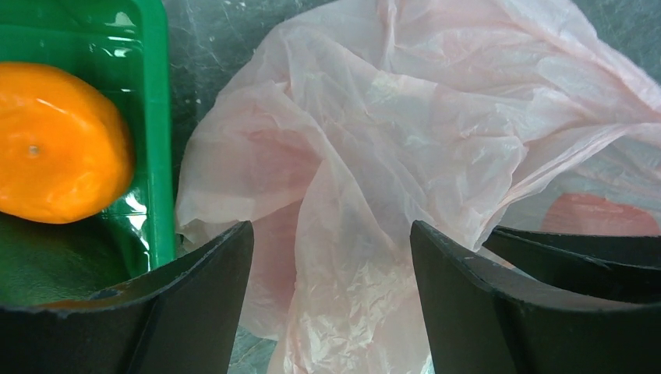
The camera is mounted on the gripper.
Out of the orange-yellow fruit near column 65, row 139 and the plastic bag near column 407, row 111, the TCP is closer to the plastic bag.
